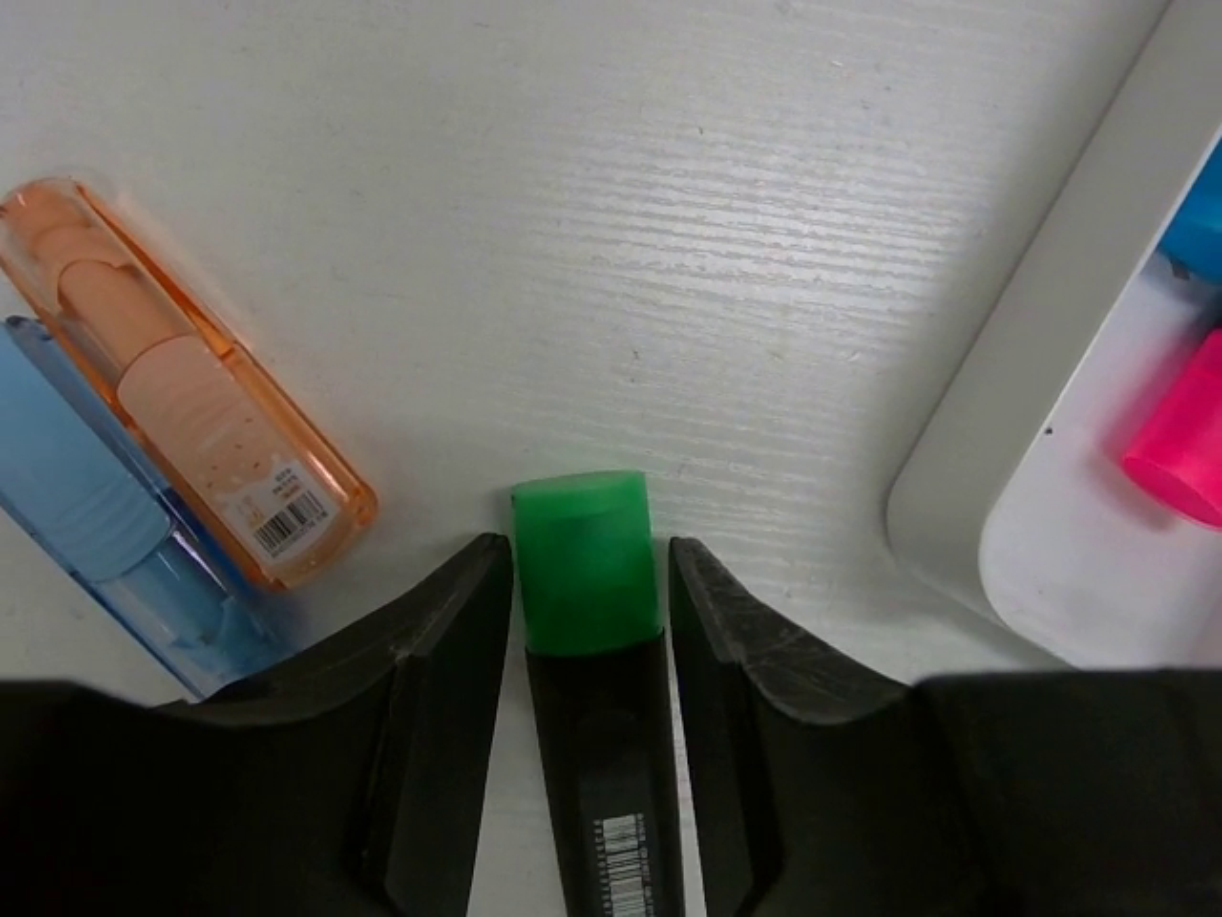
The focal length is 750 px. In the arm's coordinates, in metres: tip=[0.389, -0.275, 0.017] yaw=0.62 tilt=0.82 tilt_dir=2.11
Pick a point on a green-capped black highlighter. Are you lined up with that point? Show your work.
Green-capped black highlighter: at (583, 574)
Going straight down, the gripper lands at: (587, 550)
Offset right in the image ≈ -0.001 m
Offset up in the image ≈ -0.002 m
Image right, in the arm's axes = (cos(yaw), sin(yaw)) = (cos(0.62), sin(0.62)) = (0.814, 0.581)
Image up, in the arm's axes = (-sin(yaw), cos(yaw)) = (-0.581, 0.814)
Move = offset right × image right + offset up × image up = -0.001 × (0.814, 0.581) + (-0.002) × (-0.581, 0.814) = (0.000, -0.002) m
Target = tip + move = (0.389, -0.275) + (0.000, -0.002) = (0.389, -0.277) m
Length of the move = √(0.000² + (-0.002)²) = 0.002 m
Lined up (within 0.02 m)? 0.002 < 0.02, so yes
